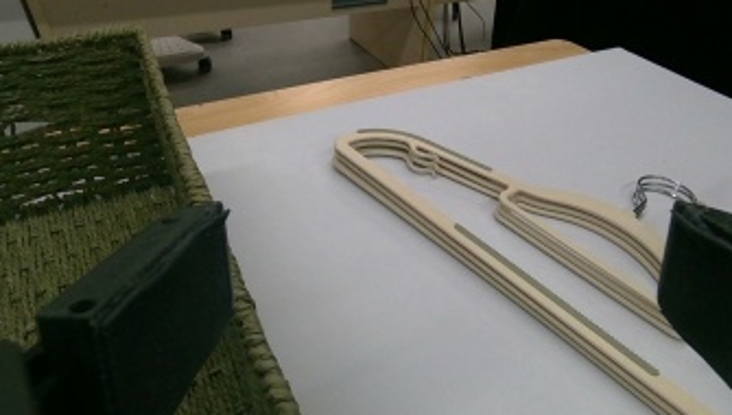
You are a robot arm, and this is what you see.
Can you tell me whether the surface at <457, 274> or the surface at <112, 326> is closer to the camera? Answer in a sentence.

Looking at the surface at <457, 274> and the surface at <112, 326>, the camera sits closer to the surface at <112, 326>.

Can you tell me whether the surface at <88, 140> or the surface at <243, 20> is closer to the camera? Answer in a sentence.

Looking at the surface at <88, 140> and the surface at <243, 20>, the camera sits closer to the surface at <88, 140>.

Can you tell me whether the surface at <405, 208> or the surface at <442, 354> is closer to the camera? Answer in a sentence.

Looking at the surface at <405, 208> and the surface at <442, 354>, the camera sits closer to the surface at <442, 354>.

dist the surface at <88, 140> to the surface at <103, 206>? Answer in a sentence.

The real-world distance between the surface at <88, 140> and the surface at <103, 206> is approximately 4.7 cm.

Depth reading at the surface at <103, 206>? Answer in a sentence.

Measured from the camera, the surface at <103, 206> is 34.6 cm away.

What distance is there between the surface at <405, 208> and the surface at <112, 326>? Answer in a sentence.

Between the surface at <405, 208> and the surface at <112, 326>, the distance is 29.9 cm.

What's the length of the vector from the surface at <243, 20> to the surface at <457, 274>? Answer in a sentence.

Taking depth into account, the surface at <243, 20> and the surface at <457, 274> are 133.6 cm apart.

